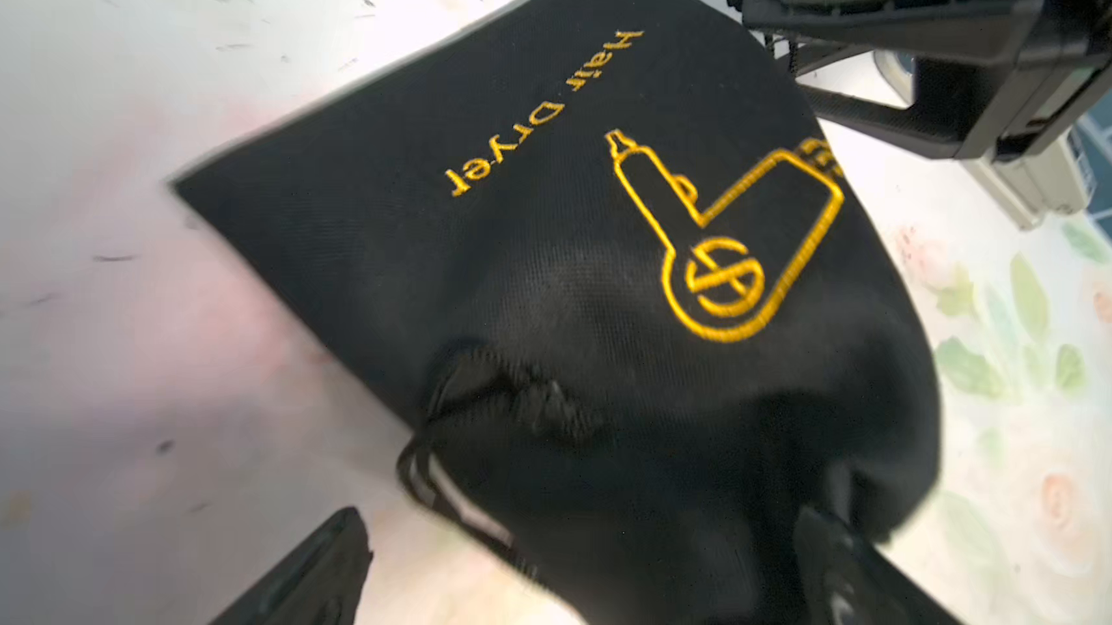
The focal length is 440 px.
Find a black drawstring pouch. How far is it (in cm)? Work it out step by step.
Position in the image: (564, 232)
Edge pixels: (399, 469), (824, 141)
Size in pixels = sqrt((824 - 399)**2 + (469 - 141)**2) = 537 px
Physical size ~ 17.1 cm
Depth = focal length * physical size / size in pixels = 440 * 17.1 / 537 = 14.0 cm
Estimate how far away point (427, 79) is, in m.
0.174
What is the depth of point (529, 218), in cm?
13.7
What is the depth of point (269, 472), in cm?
13.7
